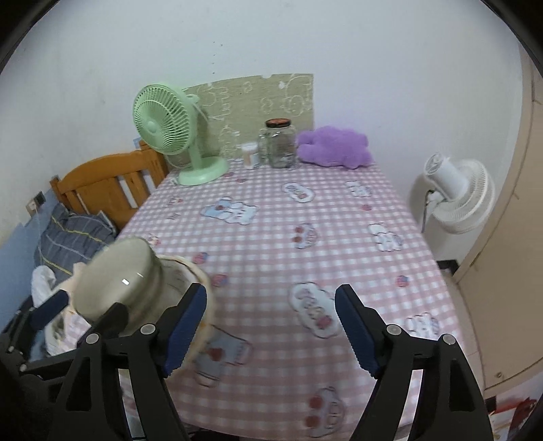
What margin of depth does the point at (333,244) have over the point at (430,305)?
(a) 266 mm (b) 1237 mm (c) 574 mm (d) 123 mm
d
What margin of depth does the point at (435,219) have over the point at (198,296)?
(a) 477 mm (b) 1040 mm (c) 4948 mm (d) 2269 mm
a
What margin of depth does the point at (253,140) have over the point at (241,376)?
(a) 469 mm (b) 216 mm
a
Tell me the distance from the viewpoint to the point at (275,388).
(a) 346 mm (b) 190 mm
b
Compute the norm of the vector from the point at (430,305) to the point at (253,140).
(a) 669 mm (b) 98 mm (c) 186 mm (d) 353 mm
a
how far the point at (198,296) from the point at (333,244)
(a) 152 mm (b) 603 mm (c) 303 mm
c
